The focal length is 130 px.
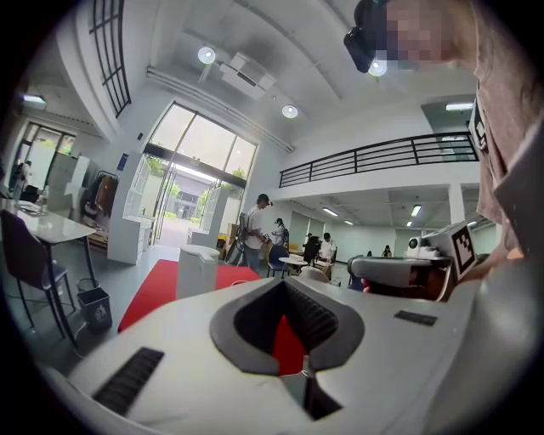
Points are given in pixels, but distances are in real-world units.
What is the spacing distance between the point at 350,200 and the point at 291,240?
10.036 ft

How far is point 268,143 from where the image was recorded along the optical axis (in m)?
4.494

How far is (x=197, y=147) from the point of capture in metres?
3.177

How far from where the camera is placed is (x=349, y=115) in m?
3.137

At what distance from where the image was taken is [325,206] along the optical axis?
485.1 centimetres

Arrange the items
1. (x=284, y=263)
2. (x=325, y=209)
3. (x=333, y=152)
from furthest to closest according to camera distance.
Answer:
(x=325, y=209) > (x=333, y=152) > (x=284, y=263)

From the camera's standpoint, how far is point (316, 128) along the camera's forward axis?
4.069 m

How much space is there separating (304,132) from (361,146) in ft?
8.311

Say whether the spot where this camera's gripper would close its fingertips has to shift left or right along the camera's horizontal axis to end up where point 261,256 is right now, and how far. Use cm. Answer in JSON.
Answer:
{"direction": "left", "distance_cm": 55.7}

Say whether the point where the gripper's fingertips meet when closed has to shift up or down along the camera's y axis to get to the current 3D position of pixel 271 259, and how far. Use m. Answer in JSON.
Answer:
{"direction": "down", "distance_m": 0.825}

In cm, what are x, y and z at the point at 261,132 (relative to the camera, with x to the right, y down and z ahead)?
(-58.4, -288.7, 405.4)

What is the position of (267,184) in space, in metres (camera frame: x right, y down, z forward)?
(-0.378, -1.069, 4.503)

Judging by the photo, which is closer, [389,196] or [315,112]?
[389,196]

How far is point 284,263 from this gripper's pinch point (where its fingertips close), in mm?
2369

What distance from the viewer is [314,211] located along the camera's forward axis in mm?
6332

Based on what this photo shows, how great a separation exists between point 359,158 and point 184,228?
5042 mm

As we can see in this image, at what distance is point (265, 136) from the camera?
422.9 cm

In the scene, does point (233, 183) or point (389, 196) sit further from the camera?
point (233, 183)

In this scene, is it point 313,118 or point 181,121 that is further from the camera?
point 313,118

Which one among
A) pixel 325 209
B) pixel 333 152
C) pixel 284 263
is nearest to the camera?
pixel 284 263

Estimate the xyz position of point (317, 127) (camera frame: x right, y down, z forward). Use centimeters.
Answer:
(144.6, -321.0, 404.2)

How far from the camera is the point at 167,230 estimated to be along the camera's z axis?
112.50 inches

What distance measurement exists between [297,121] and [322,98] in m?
1.356

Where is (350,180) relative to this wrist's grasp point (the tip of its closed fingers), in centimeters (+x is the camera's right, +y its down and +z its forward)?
(172.5, -86.5, 265.3)

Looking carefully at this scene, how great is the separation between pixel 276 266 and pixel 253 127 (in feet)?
14.143

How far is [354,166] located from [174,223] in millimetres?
5020

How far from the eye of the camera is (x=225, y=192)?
2.732 metres
